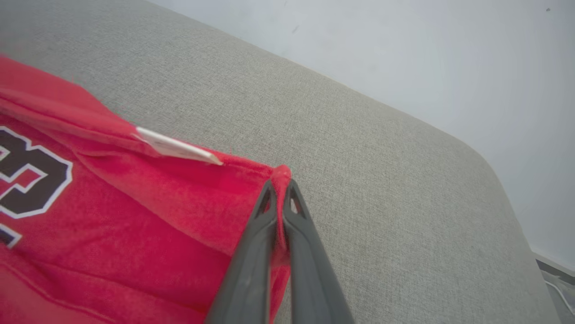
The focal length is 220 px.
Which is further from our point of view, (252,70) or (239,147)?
(252,70)

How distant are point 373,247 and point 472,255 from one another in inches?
4.59

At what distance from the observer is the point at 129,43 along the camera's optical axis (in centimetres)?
23.0

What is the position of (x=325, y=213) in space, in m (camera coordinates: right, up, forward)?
(0.030, -0.042, 0.175)

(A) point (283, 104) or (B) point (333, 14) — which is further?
(B) point (333, 14)

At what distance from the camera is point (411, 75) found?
44.0cm

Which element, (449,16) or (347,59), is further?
(347,59)

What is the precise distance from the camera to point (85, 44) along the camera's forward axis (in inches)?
8.28

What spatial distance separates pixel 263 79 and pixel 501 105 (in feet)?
1.581

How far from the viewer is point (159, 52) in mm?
236

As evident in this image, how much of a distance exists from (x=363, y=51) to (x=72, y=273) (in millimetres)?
504

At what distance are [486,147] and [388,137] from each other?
39.0 centimetres

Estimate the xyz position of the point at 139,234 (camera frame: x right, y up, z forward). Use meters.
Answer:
(-0.087, -0.043, 0.127)

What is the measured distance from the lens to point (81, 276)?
0.107 m

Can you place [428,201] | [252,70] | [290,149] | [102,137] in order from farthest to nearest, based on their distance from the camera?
[252,70]
[428,201]
[290,149]
[102,137]

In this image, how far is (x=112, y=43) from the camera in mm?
223

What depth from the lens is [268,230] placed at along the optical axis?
0.074 meters

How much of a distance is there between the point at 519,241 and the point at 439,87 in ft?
1.016

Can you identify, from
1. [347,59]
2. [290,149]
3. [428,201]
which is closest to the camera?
[290,149]

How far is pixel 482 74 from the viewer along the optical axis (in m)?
0.401

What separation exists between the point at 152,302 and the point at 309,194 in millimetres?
121

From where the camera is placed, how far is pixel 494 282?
19.4 centimetres

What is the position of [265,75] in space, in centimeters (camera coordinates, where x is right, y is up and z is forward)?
(-2.7, 10.6, 27.5)
